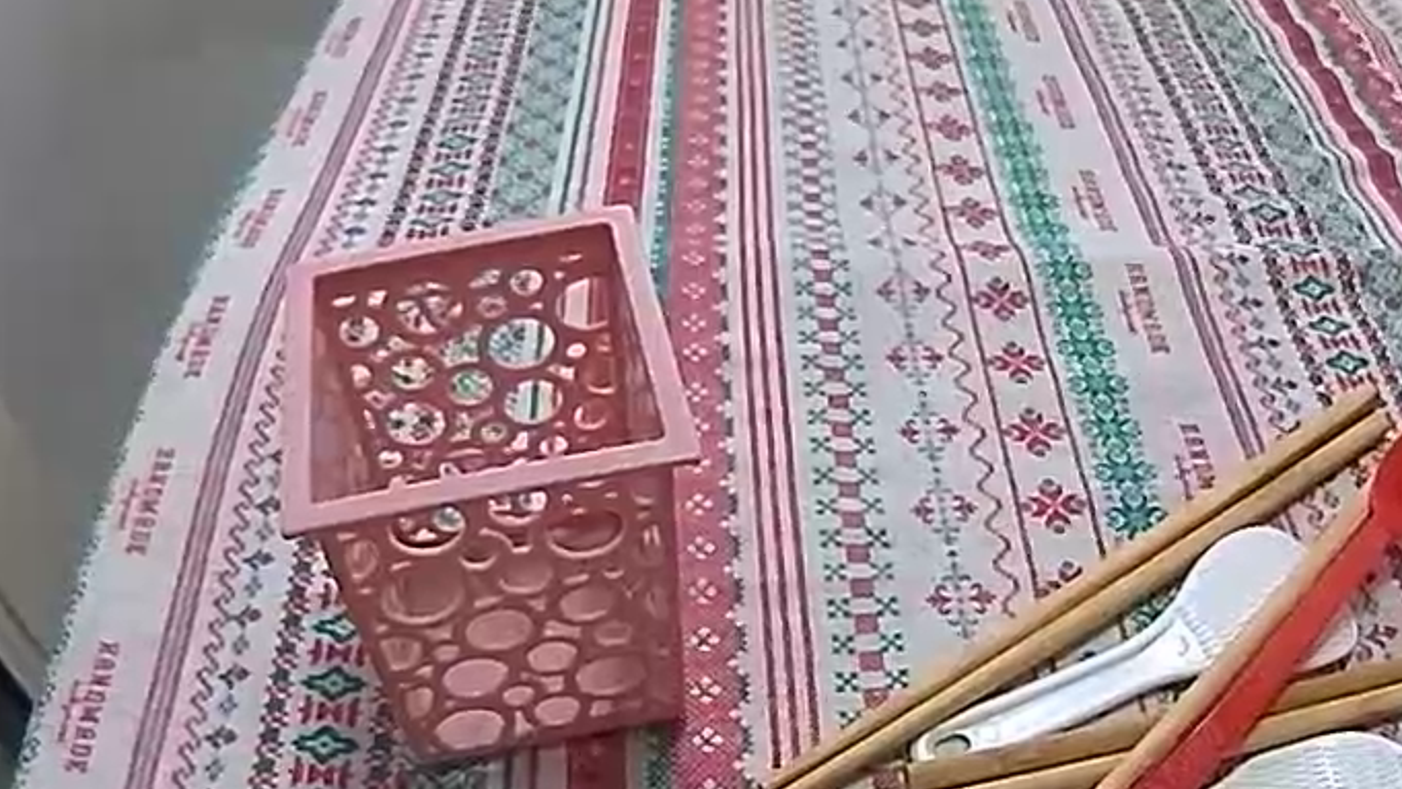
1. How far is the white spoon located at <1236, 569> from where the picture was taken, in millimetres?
325 mm
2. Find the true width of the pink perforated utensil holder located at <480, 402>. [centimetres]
7.6 cm
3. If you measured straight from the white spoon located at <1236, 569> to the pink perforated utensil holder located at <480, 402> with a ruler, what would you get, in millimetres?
203 mm
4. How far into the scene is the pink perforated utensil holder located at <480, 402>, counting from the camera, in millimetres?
299 mm
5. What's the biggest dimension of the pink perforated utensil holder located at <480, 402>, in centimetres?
11.8 cm
